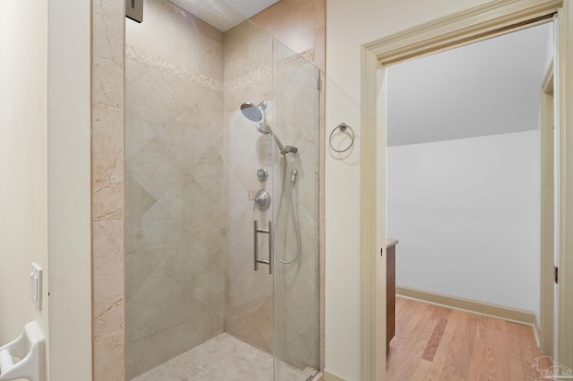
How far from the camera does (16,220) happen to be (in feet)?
3.42

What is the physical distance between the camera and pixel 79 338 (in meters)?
0.73

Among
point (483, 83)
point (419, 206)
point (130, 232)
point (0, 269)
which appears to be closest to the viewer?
point (130, 232)

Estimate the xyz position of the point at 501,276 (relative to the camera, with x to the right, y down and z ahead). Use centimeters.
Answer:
(220, 88, 273)

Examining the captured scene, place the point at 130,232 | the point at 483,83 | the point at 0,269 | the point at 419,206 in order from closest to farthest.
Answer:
the point at 130,232 < the point at 0,269 < the point at 483,83 < the point at 419,206

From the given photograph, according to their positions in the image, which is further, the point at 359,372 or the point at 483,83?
the point at 483,83

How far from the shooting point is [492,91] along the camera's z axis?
90.0 inches

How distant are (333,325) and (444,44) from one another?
169 cm

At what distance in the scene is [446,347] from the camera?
7.32 feet

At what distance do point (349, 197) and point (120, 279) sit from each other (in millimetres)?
1214

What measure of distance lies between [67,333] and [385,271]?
1537 mm

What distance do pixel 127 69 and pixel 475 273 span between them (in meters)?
3.49

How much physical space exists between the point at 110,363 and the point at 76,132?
659 mm

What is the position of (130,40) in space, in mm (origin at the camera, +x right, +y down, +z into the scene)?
(-551, -531, 957)

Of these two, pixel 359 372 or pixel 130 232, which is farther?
pixel 359 372

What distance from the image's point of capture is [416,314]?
287 centimetres

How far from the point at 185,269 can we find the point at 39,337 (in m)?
0.70

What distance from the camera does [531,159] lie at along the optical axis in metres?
2.57

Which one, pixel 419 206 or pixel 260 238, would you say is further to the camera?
pixel 419 206

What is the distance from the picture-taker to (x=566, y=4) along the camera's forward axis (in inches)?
40.9

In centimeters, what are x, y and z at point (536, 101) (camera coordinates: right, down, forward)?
(214, -76, 228)

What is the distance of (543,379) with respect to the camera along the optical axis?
182 centimetres

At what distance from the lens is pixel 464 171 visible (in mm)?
2938
